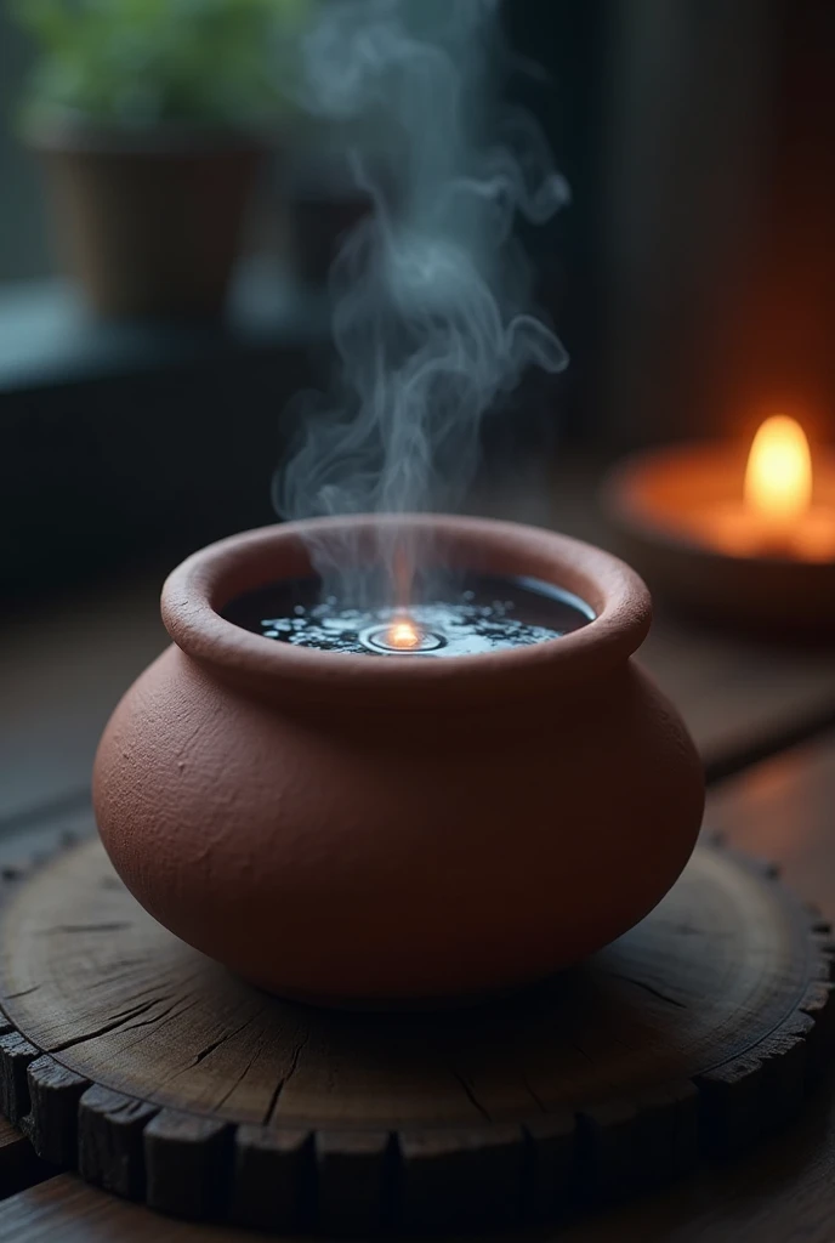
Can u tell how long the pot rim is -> 105 millimeters.
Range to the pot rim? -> 458 millimeters.
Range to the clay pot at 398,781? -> 465 millimeters.
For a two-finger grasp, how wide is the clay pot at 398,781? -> 128 millimeters.
